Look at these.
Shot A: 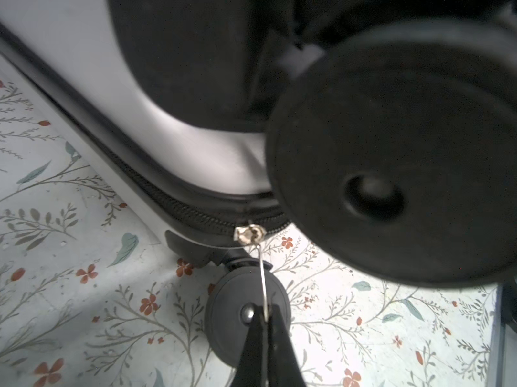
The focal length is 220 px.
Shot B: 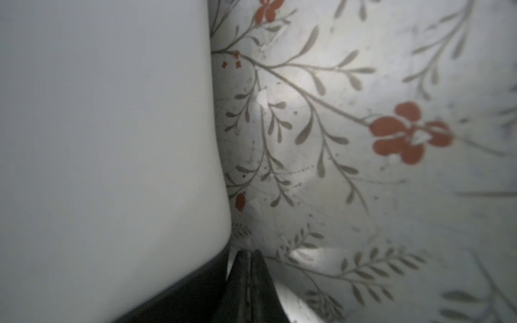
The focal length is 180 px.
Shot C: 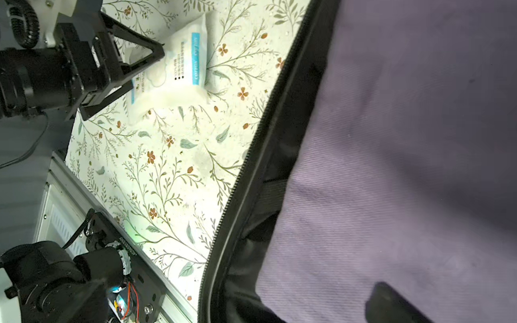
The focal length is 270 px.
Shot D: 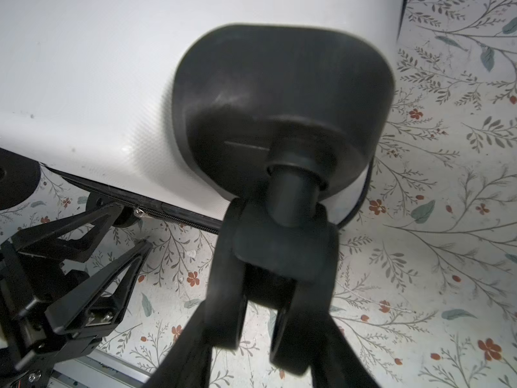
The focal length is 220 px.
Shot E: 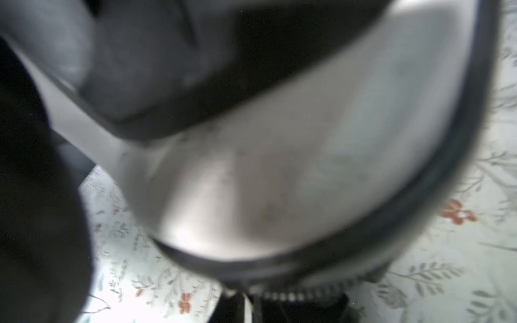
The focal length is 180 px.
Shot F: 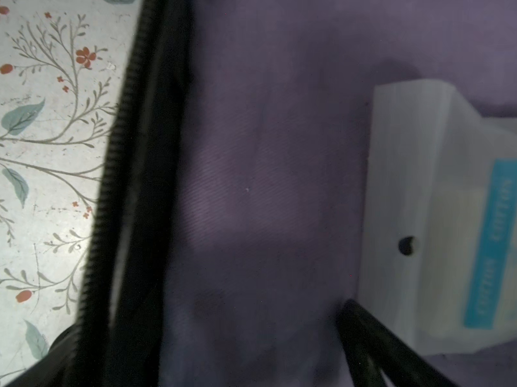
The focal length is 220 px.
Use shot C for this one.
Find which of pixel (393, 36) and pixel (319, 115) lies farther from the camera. Pixel (319, 115).
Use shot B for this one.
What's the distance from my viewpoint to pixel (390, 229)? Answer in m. 0.063 metres.
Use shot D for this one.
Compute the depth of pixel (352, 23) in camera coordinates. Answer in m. 0.060 metres.
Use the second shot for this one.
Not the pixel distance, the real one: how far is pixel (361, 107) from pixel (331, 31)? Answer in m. 0.029 metres.
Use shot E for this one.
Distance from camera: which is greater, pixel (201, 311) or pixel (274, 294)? Pixel (201, 311).
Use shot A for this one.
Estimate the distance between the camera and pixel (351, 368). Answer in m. 0.188 metres.
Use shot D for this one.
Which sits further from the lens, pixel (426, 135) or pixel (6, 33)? Pixel (426, 135).
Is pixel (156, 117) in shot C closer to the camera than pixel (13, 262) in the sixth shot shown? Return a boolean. False
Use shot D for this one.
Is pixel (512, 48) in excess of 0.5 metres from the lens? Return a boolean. False
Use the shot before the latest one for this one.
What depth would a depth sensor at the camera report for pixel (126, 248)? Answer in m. 0.281 metres.
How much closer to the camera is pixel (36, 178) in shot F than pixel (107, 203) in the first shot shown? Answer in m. 0.061 metres.
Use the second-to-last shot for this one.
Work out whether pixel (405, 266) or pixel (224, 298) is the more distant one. Pixel (405, 266).
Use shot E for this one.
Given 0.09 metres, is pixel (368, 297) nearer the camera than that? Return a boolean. False
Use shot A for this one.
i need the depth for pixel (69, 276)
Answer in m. 0.162 metres.
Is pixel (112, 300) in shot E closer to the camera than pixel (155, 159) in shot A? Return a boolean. False
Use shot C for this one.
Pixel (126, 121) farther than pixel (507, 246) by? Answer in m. 0.285 metres.
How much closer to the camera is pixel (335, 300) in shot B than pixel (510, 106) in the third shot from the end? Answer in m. 0.178 metres.
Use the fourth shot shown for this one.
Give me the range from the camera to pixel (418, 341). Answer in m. 0.230 metres.
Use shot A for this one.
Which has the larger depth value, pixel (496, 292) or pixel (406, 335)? Pixel (496, 292).
